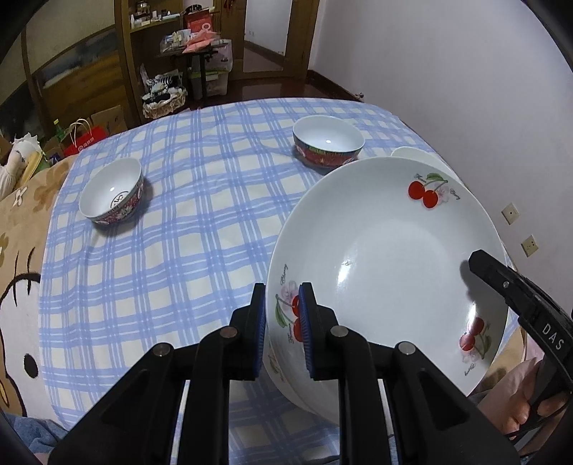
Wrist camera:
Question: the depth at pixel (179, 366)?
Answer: 6.3 centimeters

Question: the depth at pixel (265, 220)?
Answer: 27.2 centimeters

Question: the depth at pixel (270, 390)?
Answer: 17.3 centimeters

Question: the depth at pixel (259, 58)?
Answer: 162.2 centimeters

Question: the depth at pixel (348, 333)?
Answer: 7.6 centimeters

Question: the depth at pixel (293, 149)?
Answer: 35.8 centimeters

